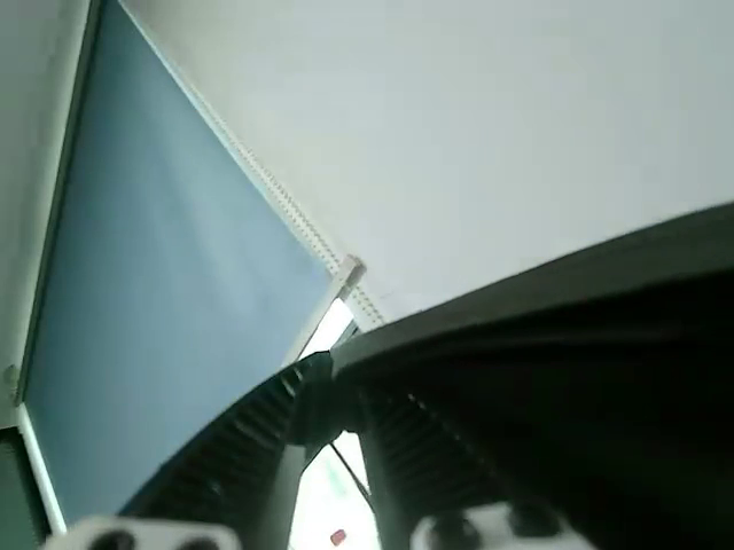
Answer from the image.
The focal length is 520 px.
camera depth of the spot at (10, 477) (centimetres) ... 149.2
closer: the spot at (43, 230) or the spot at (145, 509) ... spot at (145, 509)
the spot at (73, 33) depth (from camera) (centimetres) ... 111.1
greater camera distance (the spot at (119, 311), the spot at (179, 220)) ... spot at (119, 311)
